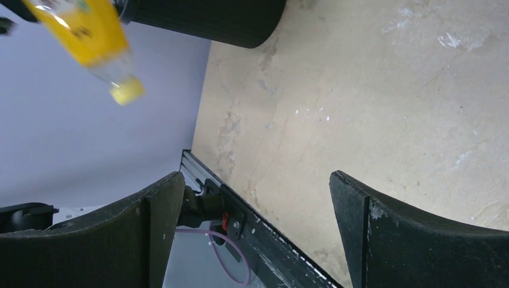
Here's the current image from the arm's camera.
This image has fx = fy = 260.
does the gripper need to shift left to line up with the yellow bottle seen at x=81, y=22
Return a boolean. True
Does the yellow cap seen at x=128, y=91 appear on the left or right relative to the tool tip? Left.
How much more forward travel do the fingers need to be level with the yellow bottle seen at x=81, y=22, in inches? 5.9 in.
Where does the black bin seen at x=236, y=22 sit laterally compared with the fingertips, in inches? Left by 1.6 in.
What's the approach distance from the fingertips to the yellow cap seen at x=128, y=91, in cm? 12.3 cm.
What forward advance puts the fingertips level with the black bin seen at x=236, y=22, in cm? 40.4 cm.
